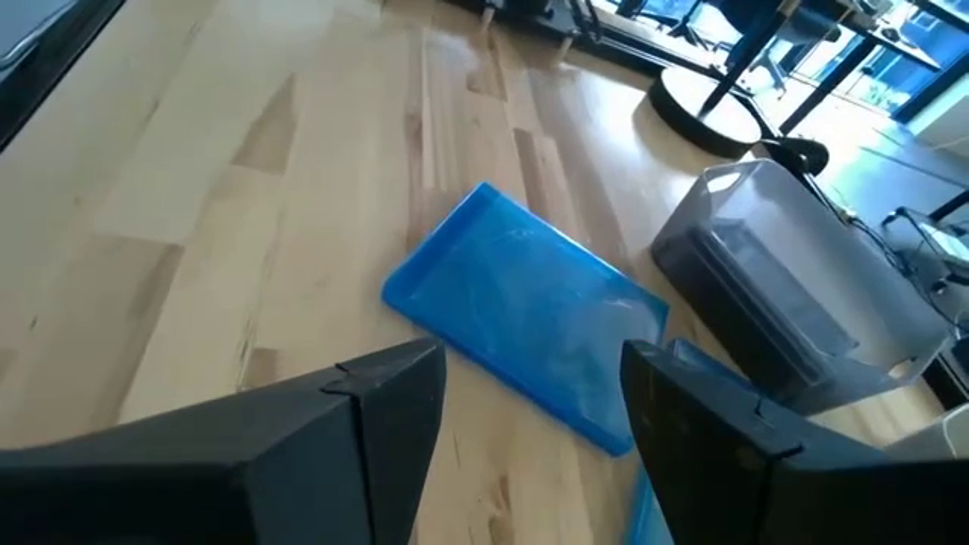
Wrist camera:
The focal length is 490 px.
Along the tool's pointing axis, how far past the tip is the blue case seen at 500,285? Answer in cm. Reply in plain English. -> 21.2 cm from the fingertips.
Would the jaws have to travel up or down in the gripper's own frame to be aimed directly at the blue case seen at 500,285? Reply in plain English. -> The gripper should go down.
